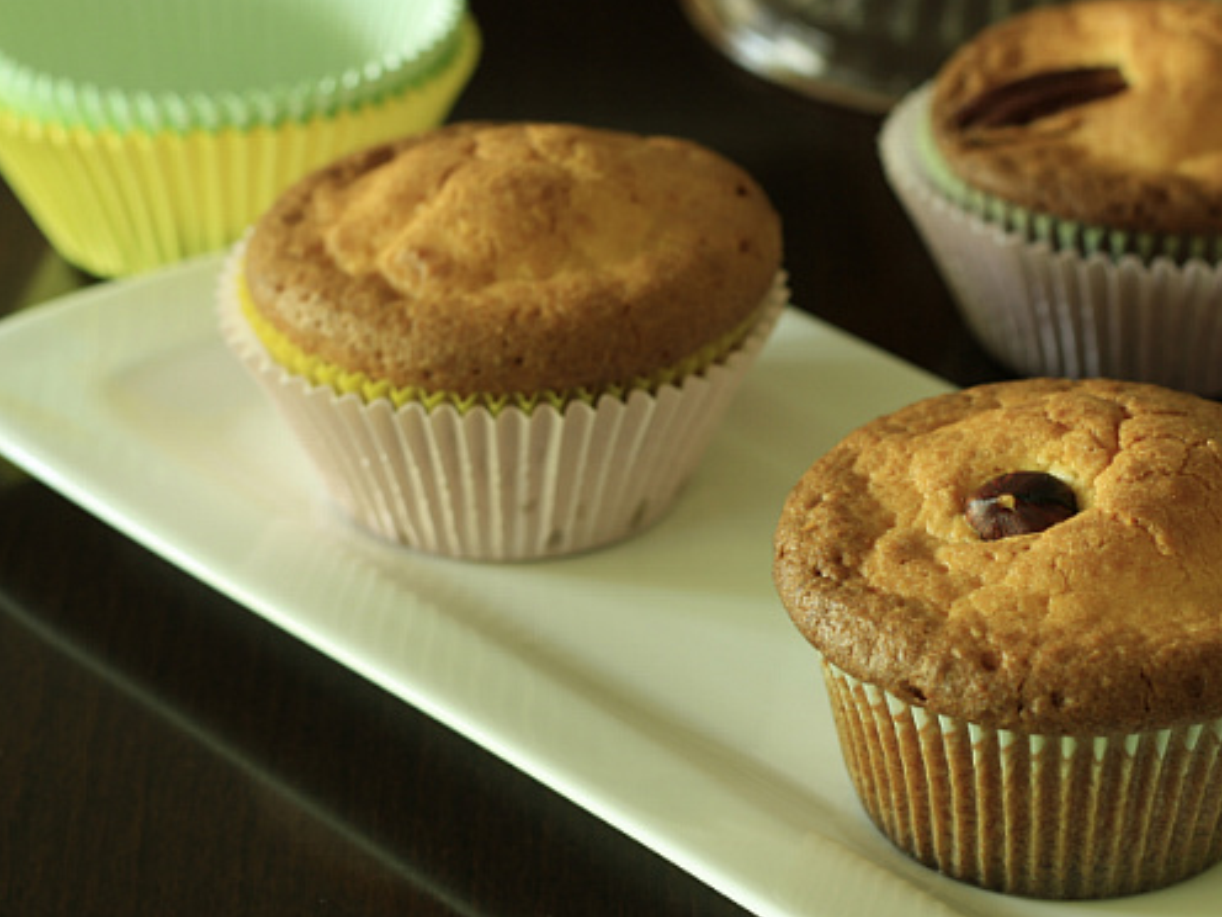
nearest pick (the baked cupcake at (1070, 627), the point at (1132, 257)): the baked cupcake at (1070, 627)
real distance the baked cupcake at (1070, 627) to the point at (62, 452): 6.7 inches
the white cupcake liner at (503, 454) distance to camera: 17.5 inches
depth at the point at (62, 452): 18.3 inches
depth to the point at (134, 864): 16.0 inches
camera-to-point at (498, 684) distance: 16.3 inches
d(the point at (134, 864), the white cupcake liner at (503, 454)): 3.1 inches
